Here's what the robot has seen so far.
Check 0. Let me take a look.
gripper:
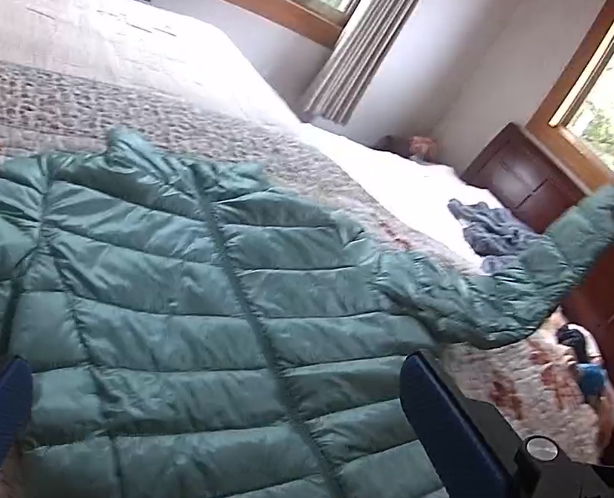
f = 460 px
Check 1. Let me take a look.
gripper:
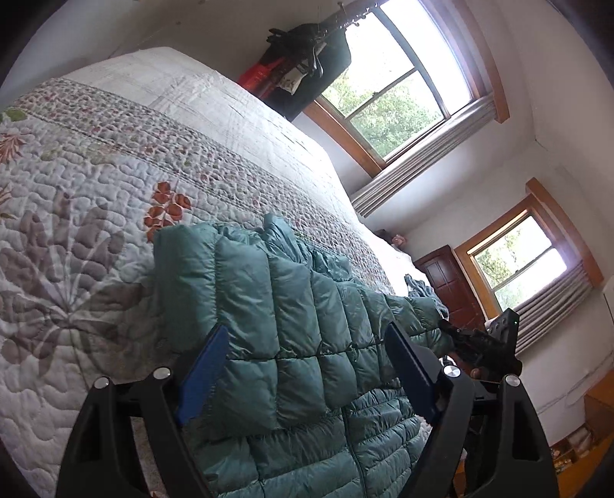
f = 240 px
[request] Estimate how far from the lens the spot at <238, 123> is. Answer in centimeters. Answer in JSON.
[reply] {"value_cm": 54.7}
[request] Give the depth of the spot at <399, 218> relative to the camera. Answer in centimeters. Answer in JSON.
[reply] {"value_cm": 276.3}
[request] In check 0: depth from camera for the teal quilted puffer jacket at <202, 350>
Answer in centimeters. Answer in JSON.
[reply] {"value_cm": 31.0}
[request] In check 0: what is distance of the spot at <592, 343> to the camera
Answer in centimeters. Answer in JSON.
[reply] {"value_cm": 164.2}
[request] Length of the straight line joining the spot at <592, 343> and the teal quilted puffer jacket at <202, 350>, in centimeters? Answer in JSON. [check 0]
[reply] {"value_cm": 189.7}
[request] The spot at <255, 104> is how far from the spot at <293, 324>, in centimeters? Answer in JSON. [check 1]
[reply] {"value_cm": 90.6}
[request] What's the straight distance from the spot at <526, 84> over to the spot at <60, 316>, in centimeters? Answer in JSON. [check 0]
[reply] {"value_cm": 314.0}
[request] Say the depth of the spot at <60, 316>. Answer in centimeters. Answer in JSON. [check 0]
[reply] {"value_cm": 25.1}
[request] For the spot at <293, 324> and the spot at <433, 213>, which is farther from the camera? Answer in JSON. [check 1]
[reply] {"value": "spot at <433, 213>"}
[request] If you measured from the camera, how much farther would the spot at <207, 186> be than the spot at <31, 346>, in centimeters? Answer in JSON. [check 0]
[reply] {"value_cm": 25.4}
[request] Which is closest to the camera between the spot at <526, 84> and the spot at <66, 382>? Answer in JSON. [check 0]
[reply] {"value": "spot at <66, 382>"}
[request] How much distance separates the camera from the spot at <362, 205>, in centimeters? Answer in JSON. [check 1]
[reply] {"value_cm": 232.5}
